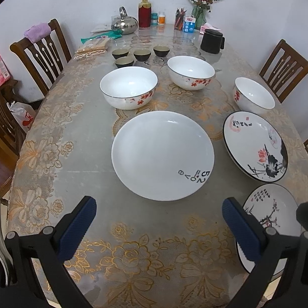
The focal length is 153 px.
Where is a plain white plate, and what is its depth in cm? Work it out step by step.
Location: (162, 154)
Edge pixels: (111, 156), (214, 156)
Apparent span = 214 − 111 = 103 px
Real span ≈ 17.6 cm
Depth = focal length × real span ÷ apparent span = 153 × 17.6 ÷ 103 = 26.1 cm
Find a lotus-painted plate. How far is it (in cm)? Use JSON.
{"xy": [254, 145], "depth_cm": 29.9}
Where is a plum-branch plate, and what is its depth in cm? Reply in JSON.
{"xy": [273, 215], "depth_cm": 21.9}
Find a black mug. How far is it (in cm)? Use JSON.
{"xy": [211, 41], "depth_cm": 50.1}
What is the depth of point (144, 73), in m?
0.326
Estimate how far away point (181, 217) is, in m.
0.231
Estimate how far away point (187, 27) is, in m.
0.675
